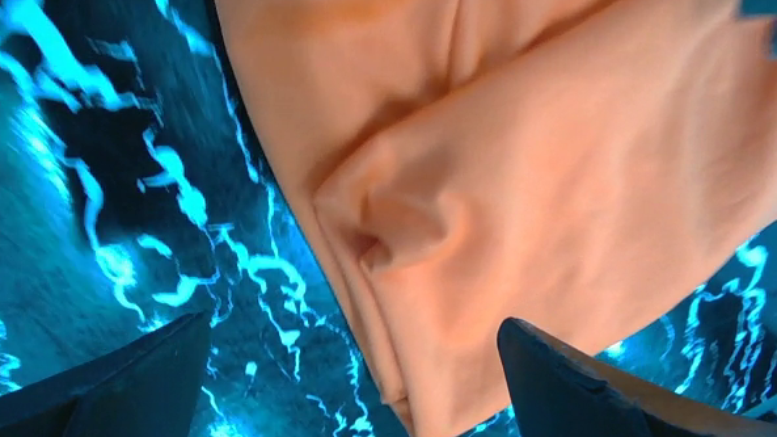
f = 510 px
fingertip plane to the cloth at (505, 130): 6.3 centimeters
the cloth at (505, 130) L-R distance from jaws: 5.1 centimeters right
